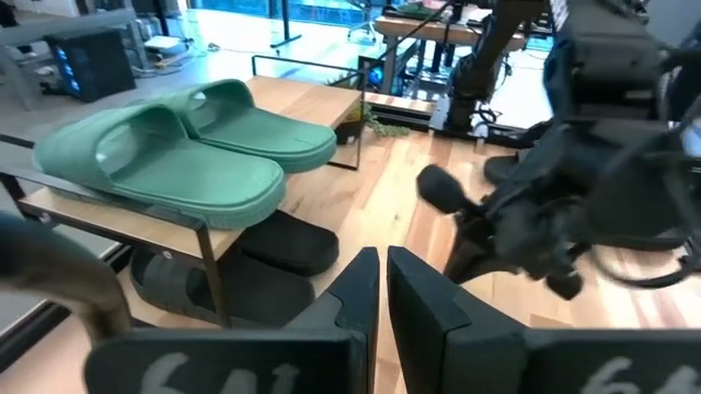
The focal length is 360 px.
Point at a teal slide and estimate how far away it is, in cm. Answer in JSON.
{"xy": [125, 152], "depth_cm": 34.6}
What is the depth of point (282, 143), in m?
0.363
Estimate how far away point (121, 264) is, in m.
0.441
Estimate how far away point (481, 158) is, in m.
0.728
